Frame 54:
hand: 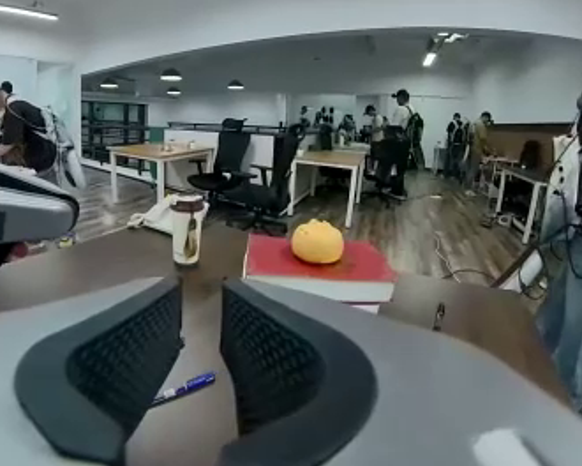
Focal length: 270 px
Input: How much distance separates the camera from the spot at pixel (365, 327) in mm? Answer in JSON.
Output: {"estimate_mm": 86}
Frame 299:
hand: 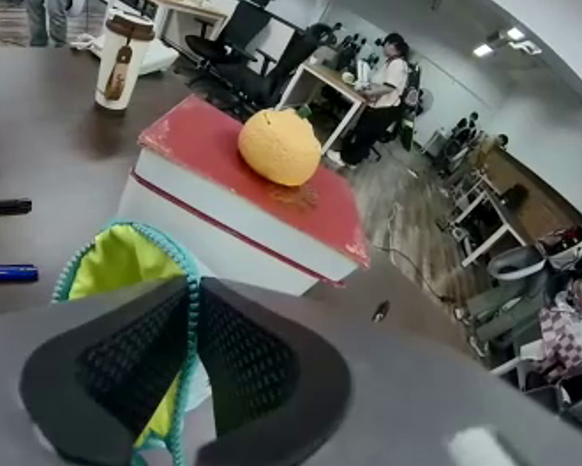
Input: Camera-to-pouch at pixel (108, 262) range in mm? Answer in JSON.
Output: {"estimate_mm": 123}
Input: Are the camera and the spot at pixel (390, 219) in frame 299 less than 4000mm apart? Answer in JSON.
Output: {"estimate": true}
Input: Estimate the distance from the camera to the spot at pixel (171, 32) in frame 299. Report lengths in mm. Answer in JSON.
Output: {"estimate_mm": 2255}
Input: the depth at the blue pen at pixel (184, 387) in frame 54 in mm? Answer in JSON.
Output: {"estimate_mm": 372}
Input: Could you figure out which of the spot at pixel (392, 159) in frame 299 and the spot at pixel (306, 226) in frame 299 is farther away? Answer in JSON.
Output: {"estimate": "spot at pixel (392, 159) in frame 299"}
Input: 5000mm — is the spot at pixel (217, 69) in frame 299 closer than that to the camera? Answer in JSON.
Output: {"estimate": true}
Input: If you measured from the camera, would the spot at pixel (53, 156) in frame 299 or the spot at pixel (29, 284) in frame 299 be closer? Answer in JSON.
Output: {"estimate": "spot at pixel (29, 284) in frame 299"}
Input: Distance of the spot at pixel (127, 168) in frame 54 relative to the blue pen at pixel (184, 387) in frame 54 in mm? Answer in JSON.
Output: {"estimate_mm": 4220}
